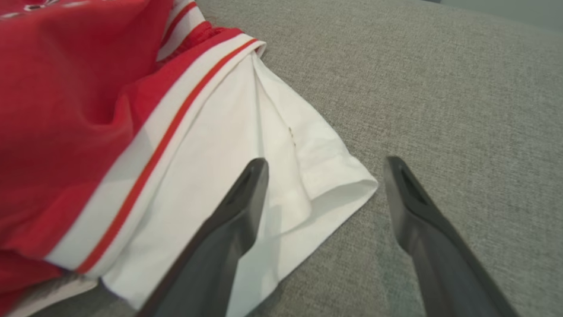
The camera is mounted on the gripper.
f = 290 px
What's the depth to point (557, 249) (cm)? 11.0 cm from the camera.
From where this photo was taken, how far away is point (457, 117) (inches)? Maybe 5.9 in.
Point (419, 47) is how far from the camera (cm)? 18.9 cm or so.
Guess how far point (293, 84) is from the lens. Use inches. It's roughly 6.8 in from the lens.
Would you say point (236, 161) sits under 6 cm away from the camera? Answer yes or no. No
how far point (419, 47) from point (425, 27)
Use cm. Around 3.3 cm, point to point.
